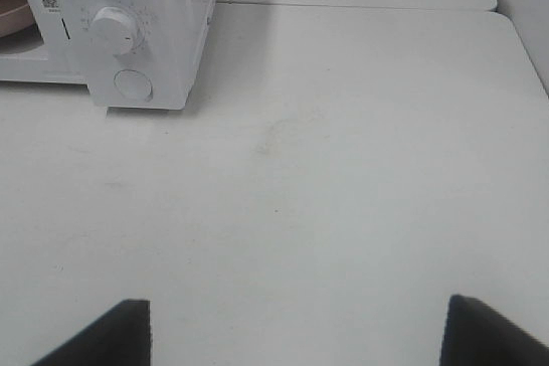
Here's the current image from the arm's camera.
Q: Turned upside down by a half turn, would the image show the microwave at (x=127, y=39) in its left half?
A: no
Q: To centre the microwave at (x=127, y=39) in view, should the wrist camera pan left or right?
A: left
